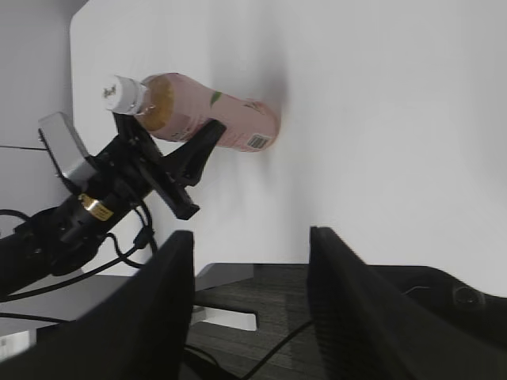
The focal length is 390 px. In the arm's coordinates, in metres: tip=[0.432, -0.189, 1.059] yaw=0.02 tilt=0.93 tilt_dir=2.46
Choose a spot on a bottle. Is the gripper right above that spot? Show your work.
Bottle: pixel (208, 112)
Going straight down, the gripper lands at: (490, 232)
Error right in the image ≈ -0.205 m
Error up in the image ≈ 0.117 m
Image right, in the arm's axes = (cos(yaw), sin(yaw)) = (cos(0.02), sin(0.02)) = (1.000, 0.020)
Image up, in the arm's axes = (-sin(yaw), cos(yaw)) = (-0.020, 1.000)
Move = error right × image right + error up × image up = -0.205 × (1.000, 0.020) + 0.117 × (-0.020, 1.000) = (-0.207, 0.113) m
Goal = tip + move = (0.432, -0.189) + (-0.207, 0.113) = (0.225, -0.076) m
Length of the move = √((-0.207)² + 0.113²) = 0.236 m
Lined up (within 0.02 m)? 0.236 ≥ 0.02, so no
